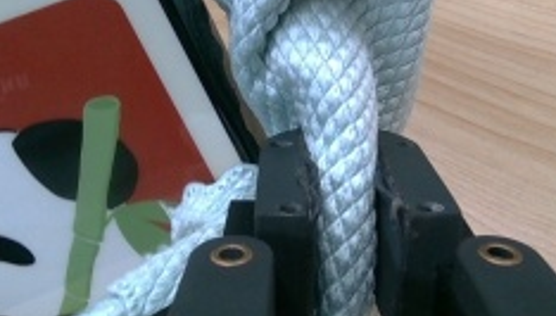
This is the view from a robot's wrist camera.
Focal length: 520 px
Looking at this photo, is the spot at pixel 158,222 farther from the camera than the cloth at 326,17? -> Yes.
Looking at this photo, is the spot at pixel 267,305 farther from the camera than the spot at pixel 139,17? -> No.
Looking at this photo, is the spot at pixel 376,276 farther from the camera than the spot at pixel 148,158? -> No.
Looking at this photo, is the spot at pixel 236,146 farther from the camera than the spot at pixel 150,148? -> No.
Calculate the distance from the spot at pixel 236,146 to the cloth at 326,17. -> Roughly 2.9 centimeters in a straight line.
